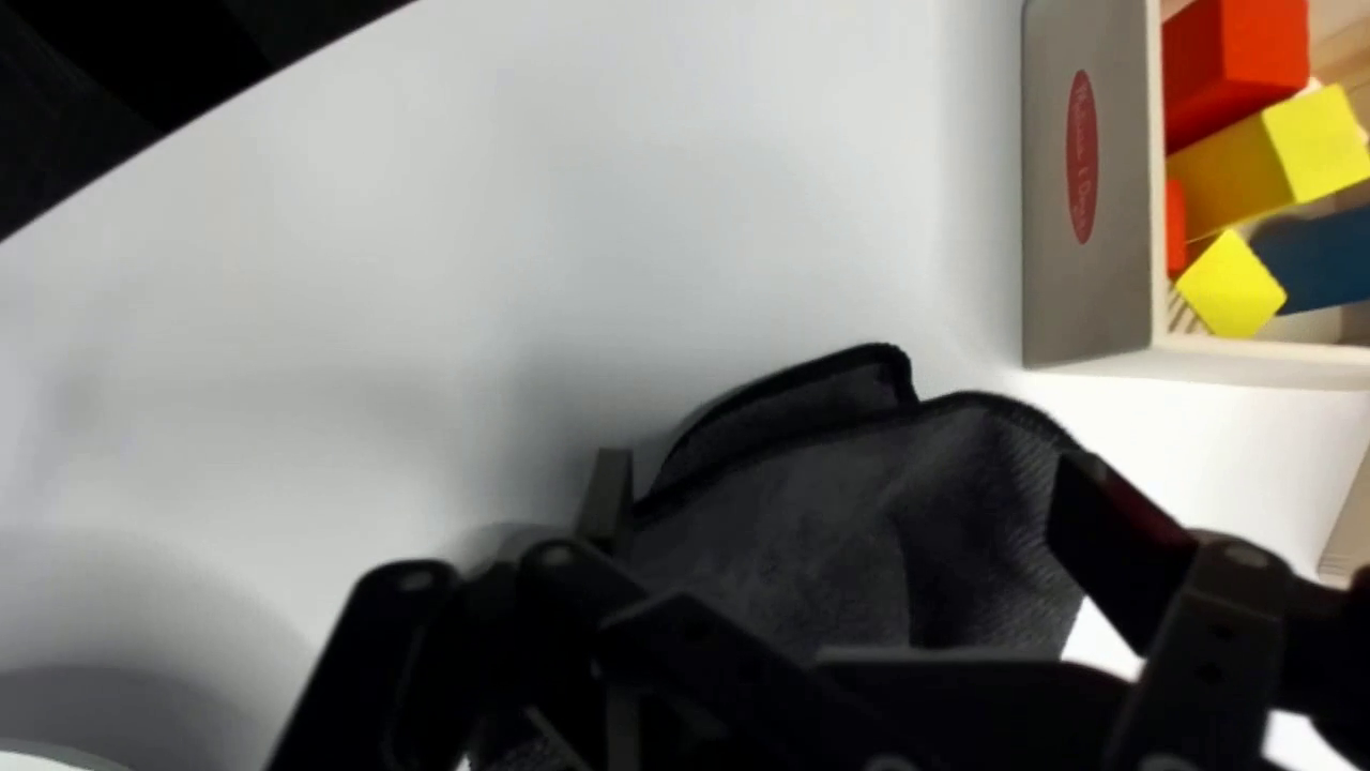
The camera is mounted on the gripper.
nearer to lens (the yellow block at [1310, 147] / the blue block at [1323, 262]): yellow block
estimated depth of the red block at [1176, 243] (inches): 9.7
